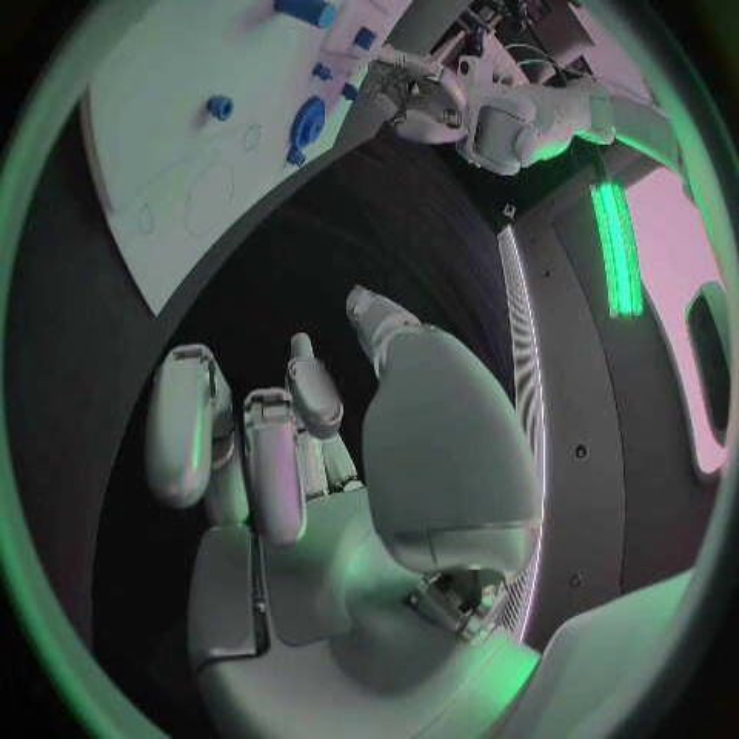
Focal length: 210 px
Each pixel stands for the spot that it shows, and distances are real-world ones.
Question: How far do you reckon point 504,214 is from point 219,167? A rough figure will do.
Answer: about 3509 millimetres

Question: How far do you reckon point 236,177 is from point 248,183? A rough figure will do.
Answer: about 31 millimetres

Question: How far do you reckon point 237,200 is from point 502,199? A rough figure will do.
Answer: about 3425 millimetres

Question: distance camera point 219,167
A rough figure will do.
Answer: about 121 millimetres

Question: Determine whether point 502,199 is positioned at a distance of less than 5000 millimetres from the camera. Yes or no?
Answer: yes

Question: Please tell me the depth of point 193,254 as seen from the camera. A rough figure will do.
Answer: about 160 millimetres

Question: Say the depth of point 504,214. A rough figure will do.
Answer: about 2313 millimetres

